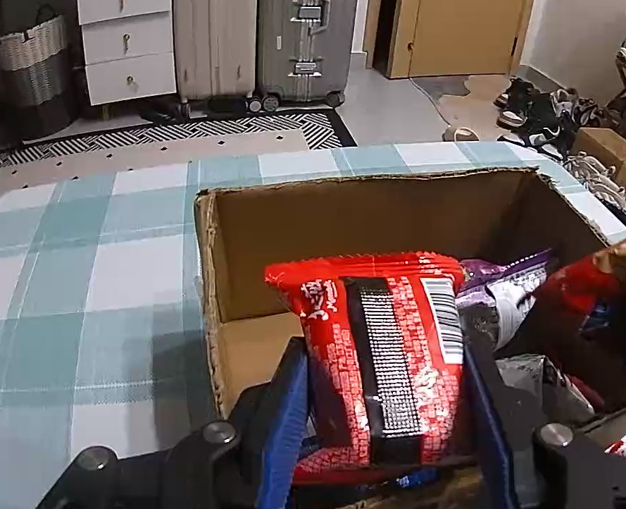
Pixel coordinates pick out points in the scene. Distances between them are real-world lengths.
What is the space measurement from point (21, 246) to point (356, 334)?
436mm

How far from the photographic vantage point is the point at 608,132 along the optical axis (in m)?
1.66

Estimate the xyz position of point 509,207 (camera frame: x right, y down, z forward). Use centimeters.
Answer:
(14.6, -3.5, 30.0)

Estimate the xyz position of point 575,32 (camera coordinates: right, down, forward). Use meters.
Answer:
(1.696, -1.496, 2.220)

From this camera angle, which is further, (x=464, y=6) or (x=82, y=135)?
(x=464, y=6)

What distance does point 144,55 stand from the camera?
5.666 feet

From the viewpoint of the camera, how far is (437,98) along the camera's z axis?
238.1cm

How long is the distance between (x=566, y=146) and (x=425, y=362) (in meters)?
2.19

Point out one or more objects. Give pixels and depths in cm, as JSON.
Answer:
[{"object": "box", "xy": [233, 249], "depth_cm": 28.0}]

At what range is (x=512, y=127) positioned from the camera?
2041 mm

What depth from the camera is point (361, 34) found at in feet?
8.28

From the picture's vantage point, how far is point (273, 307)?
1.071ft

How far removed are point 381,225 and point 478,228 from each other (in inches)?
3.15

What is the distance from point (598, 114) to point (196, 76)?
2113 mm

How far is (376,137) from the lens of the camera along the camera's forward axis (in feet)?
6.35

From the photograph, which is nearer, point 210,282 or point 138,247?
point 210,282

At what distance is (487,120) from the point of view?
2.18m
